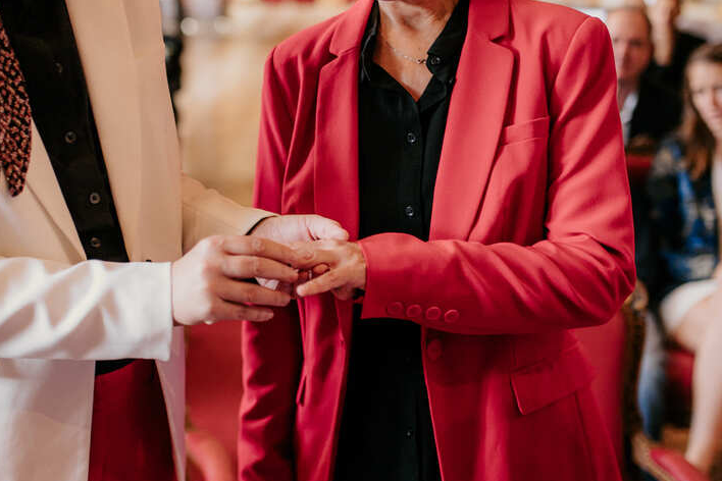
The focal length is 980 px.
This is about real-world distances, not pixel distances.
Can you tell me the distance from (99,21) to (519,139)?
1.89 feet

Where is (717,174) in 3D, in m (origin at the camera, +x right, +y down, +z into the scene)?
(1.26, -0.23, 3.55)

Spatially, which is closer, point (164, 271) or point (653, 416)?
point (164, 271)

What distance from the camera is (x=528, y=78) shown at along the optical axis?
4.29ft

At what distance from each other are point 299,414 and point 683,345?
2.32 metres

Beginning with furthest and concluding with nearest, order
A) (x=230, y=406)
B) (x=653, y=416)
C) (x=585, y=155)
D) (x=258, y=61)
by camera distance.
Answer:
(x=258, y=61), (x=653, y=416), (x=230, y=406), (x=585, y=155)

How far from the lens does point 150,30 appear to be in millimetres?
1362

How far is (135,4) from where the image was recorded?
4.44ft

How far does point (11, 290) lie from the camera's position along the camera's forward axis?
1.06 meters

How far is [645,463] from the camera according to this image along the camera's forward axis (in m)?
2.25

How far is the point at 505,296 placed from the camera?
124 centimetres

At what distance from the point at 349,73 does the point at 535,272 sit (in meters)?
0.38

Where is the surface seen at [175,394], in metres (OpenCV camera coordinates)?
(-0.26, 0.22, 1.36)

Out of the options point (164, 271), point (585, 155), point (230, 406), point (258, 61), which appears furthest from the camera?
point (258, 61)

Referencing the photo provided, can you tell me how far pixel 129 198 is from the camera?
48.9 inches

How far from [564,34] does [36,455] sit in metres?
0.87

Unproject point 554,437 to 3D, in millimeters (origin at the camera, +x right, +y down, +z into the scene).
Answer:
(268, 275, 1380)

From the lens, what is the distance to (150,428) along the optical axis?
135 centimetres

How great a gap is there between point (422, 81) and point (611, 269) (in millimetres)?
373

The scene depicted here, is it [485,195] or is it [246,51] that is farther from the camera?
[246,51]

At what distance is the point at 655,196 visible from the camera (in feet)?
11.7

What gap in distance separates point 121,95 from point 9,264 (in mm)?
301

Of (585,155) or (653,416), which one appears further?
(653,416)
